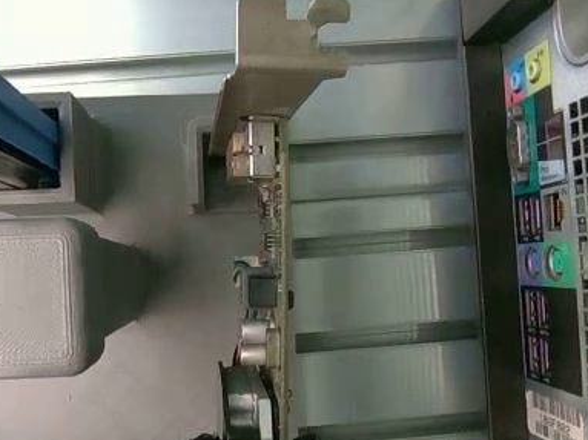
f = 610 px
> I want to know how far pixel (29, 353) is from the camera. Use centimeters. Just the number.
10.1
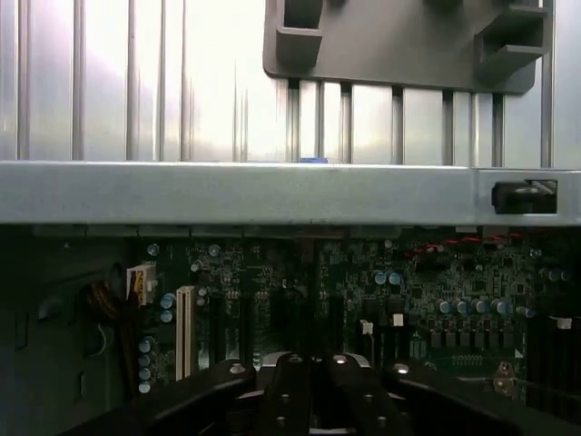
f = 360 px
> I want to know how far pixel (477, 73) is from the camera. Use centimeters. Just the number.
26.6
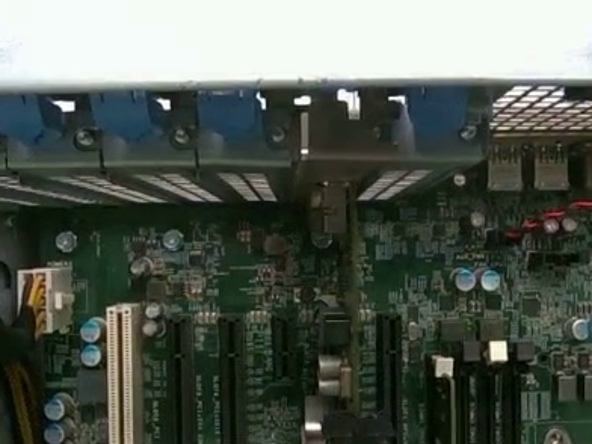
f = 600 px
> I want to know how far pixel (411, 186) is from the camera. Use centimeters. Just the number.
18.2
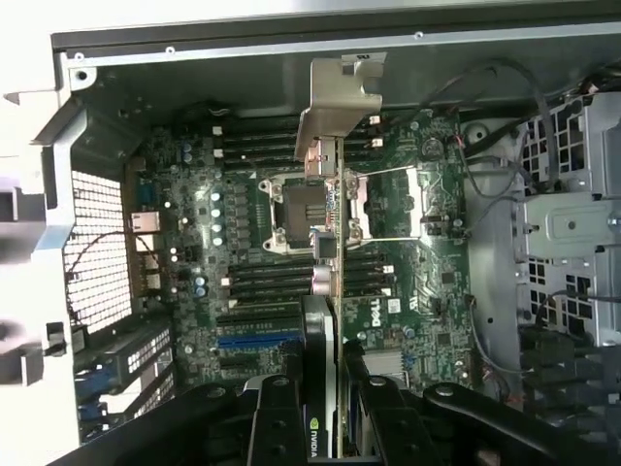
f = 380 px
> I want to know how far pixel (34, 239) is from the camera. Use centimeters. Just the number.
37.0
